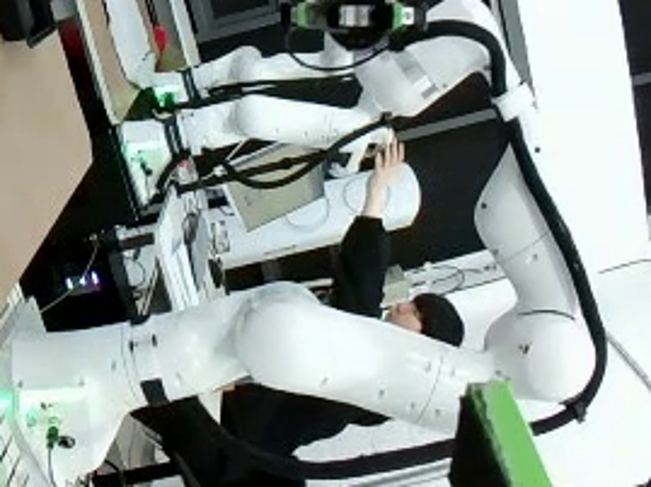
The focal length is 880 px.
Need depth of the surface at [630, 192] from the camera. About 5.31 metres.
Looking at this photo, what's the depth of the surface at [625, 379]? About 4.34 metres.
The surface at [163, 90] — depth? About 2.74 metres.
Find the depth of the surface at [105, 190]. About 2.07 metres.
